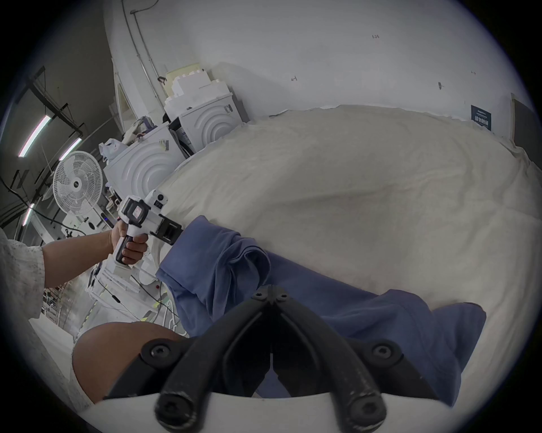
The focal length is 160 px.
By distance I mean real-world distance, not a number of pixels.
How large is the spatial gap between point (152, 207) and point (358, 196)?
1.354 ft

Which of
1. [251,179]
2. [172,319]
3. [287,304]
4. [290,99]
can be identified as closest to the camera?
[287,304]

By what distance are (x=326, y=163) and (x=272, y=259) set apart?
237 mm

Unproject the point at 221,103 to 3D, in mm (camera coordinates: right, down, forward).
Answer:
(-423, -958, 1105)

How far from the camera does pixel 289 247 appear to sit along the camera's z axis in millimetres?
206

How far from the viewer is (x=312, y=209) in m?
0.240

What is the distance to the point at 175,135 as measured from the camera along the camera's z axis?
956 mm

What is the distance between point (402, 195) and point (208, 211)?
0.378 m

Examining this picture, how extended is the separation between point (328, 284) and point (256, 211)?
0.586 feet

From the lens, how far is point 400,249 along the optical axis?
0.473ft

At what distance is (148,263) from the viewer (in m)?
1.039

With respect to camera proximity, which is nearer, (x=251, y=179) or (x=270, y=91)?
(x=251, y=179)

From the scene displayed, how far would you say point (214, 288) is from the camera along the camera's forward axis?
17.2cm

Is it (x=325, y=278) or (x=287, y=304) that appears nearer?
(x=287, y=304)

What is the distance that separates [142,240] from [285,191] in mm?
342

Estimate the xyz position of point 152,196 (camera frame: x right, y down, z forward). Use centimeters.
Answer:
(-26.9, -4.6, 30.0)

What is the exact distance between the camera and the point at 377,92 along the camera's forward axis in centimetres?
61.3

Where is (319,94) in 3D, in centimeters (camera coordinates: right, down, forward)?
(33.0, -83.2, 85.1)

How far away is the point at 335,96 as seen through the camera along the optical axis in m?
0.800

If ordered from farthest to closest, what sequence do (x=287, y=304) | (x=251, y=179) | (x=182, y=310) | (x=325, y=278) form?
(x=251, y=179)
(x=182, y=310)
(x=325, y=278)
(x=287, y=304)

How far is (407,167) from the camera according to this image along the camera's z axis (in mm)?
222

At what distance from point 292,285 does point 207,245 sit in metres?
0.131

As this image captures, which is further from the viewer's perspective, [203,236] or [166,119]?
[166,119]
